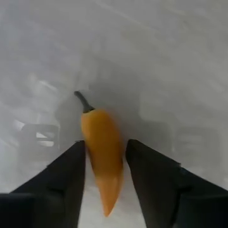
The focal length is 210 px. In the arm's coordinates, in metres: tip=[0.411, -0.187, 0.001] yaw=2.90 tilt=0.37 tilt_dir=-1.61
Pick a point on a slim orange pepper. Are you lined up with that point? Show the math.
Slim orange pepper: at (102, 149)
Where the gripper would land: (110, 151)
Gap right in the picture: about -0.004 m
Gap up in the picture: about 0.003 m
Picture right, in the arm's axes = (cos(yaw), sin(yaw)) = (cos(2.90), sin(2.90)) = (-0.971, 0.239)
Picture up, in the arm's axes = (-sin(yaw), cos(yaw)) = (-0.239, -0.971)
Move = gap right * picture right + gap up * picture up = -0.004 * (-0.971, 0.239) + 0.003 * (-0.239, -0.971) = (0.003, -0.004) m
New position = tip + move = (0.411, -0.187) + (0.003, -0.004) = (0.414, -0.191) m
Distance to move = sqrt(0.003^2 + (-0.004)^2) = 0.005 m
Lined up (within 0.02 m)? 0.005 < 0.02, so yes
